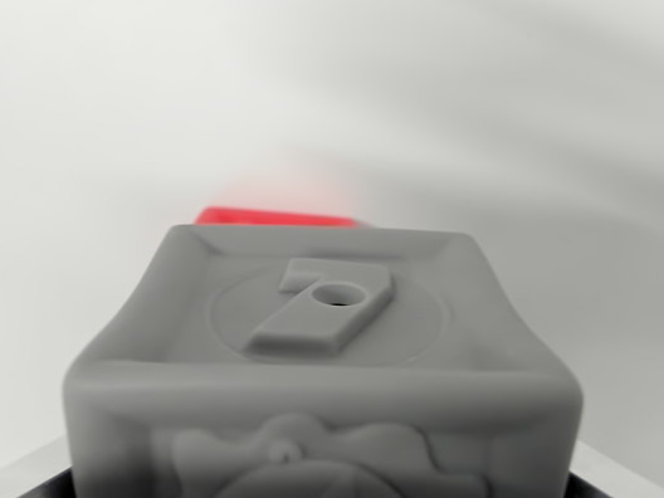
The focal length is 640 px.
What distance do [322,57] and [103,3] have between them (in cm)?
7.4

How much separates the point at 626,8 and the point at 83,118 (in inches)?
7.32

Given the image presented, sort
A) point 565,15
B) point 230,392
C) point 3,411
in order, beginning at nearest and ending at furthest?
point 230,392
point 565,15
point 3,411

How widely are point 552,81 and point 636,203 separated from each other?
0.179 ft

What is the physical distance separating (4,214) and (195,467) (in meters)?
0.192

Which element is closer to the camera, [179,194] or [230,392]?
[230,392]

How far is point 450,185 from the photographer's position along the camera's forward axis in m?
0.227

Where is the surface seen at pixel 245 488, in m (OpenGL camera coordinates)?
(-0.010, -0.027, -0.074)

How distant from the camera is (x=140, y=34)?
21.2cm

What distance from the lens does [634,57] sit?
0.213 meters

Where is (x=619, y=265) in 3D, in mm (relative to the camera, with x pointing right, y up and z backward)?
(106, -6, -236)

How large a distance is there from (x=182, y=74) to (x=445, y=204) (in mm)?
102

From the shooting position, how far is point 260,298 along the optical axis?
0.304 ft

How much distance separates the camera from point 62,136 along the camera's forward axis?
0.222 meters

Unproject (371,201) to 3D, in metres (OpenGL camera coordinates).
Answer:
(0.014, 0.017, -0.229)

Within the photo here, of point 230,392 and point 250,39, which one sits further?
point 250,39

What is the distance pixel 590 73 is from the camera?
0.214 metres

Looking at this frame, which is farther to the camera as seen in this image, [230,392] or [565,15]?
[565,15]

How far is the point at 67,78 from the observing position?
21.6 cm

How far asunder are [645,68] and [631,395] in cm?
12.5

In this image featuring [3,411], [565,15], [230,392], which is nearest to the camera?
[230,392]

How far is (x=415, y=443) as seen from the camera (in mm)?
72

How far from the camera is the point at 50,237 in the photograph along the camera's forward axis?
23.4 centimetres
